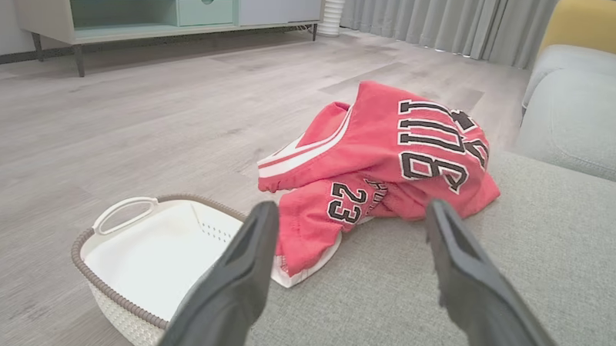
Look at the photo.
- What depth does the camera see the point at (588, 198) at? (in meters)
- 0.395 m
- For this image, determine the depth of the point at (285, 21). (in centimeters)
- 277.1 cm
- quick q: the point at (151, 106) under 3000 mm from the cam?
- yes
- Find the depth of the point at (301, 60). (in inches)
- 99.6 in
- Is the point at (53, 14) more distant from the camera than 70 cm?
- yes
